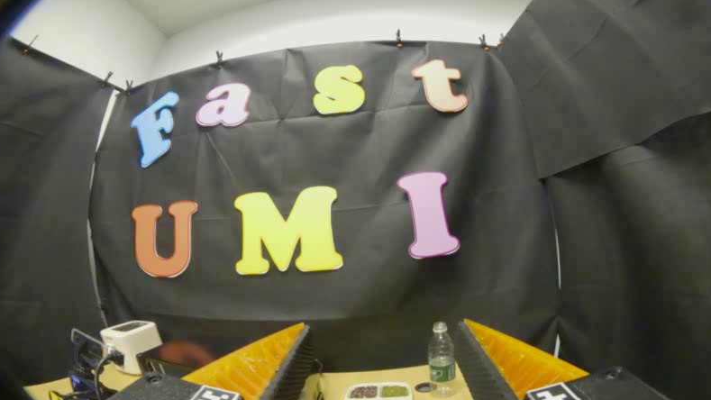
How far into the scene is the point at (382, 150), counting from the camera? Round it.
39 inches.
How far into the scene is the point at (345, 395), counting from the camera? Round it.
22 inches.
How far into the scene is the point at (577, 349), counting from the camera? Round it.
23 inches.
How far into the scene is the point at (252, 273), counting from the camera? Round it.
35 inches.
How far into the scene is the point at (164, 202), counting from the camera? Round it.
37 inches.
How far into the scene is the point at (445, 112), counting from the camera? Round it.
40 inches.
